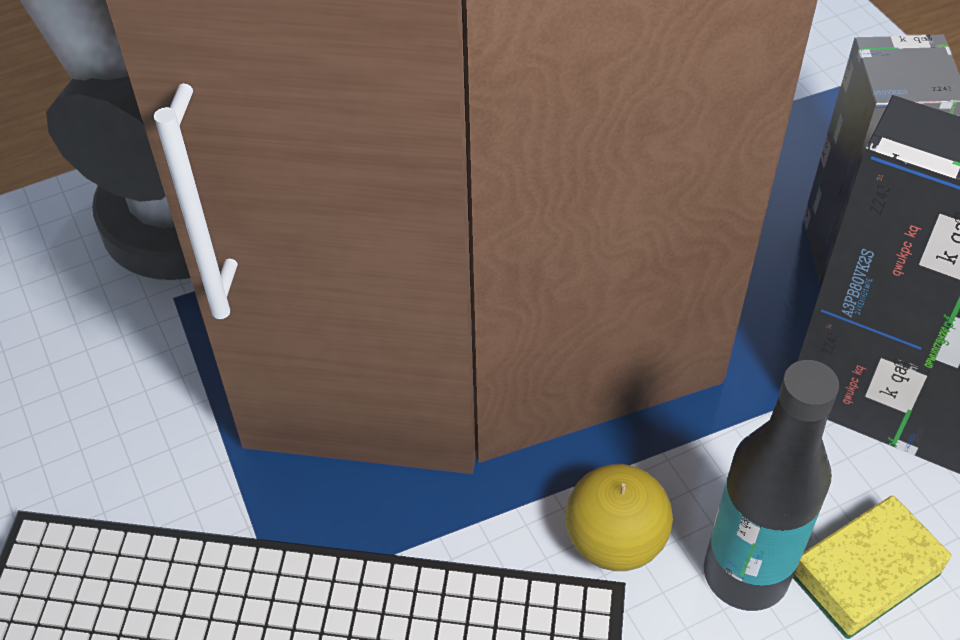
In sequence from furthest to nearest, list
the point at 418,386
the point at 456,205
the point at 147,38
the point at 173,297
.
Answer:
the point at 173,297 → the point at 418,386 → the point at 456,205 → the point at 147,38

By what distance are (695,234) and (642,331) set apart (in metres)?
0.095

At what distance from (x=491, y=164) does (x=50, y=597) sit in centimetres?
43.7

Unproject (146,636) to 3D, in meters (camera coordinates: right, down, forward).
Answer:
(-0.222, 0.211, 0.843)

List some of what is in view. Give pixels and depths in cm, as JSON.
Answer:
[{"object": "sponge", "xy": [870, 566], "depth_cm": 85.0}]

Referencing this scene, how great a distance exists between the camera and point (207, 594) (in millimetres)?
858

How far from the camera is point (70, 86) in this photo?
0.924 meters

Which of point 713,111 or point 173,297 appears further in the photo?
point 173,297

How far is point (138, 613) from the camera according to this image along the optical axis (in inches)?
33.47

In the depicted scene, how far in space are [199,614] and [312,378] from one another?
0.175 m

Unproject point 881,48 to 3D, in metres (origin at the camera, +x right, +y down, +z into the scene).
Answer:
(0.290, -0.196, 0.915)

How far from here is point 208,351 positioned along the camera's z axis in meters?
1.003

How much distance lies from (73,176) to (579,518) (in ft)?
1.871

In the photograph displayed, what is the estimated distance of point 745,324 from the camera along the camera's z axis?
101.2cm

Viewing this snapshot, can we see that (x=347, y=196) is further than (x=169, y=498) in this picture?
No

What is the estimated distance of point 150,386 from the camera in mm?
984

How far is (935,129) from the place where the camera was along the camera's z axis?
0.758 m

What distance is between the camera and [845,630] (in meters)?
0.844
